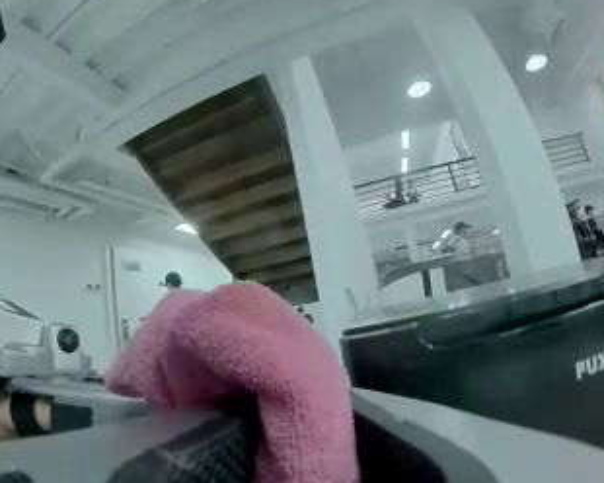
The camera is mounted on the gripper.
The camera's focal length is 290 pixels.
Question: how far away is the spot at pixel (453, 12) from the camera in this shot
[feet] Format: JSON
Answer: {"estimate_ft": 3.7}

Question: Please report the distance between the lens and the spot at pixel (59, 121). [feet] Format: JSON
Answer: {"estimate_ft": 6.0}

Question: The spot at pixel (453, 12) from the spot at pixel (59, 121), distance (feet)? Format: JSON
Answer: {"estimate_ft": 8.9}

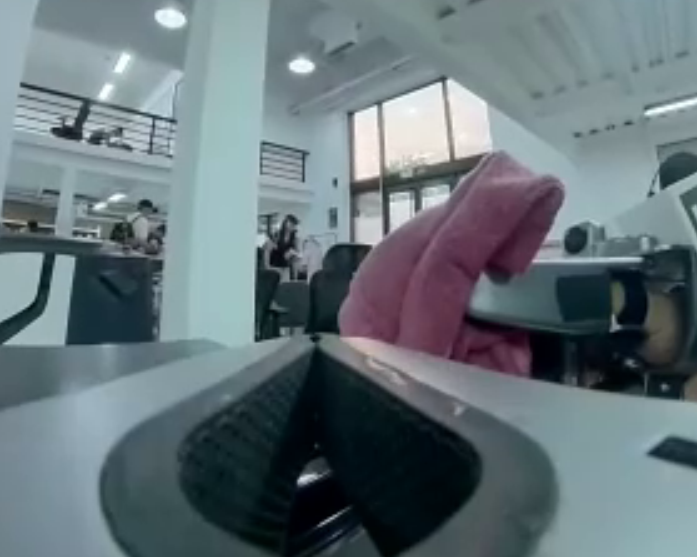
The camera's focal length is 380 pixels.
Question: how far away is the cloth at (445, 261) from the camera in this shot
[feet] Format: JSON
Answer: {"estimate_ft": 0.5}

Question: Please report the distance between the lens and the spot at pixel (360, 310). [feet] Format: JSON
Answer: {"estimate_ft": 0.7}

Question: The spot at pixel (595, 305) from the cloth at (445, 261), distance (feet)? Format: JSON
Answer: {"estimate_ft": 0.2}

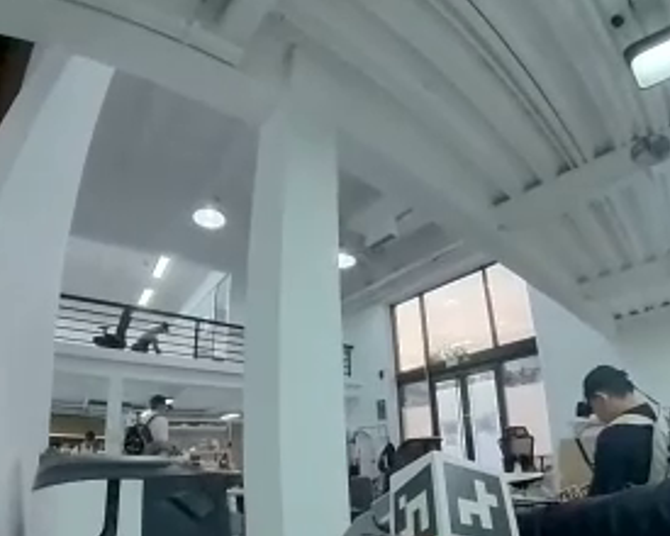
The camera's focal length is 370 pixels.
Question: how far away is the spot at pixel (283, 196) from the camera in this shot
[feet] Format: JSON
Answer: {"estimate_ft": 3.9}

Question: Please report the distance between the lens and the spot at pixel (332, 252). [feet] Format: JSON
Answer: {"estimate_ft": 4.0}

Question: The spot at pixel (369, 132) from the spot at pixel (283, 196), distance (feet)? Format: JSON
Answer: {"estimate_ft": 2.3}

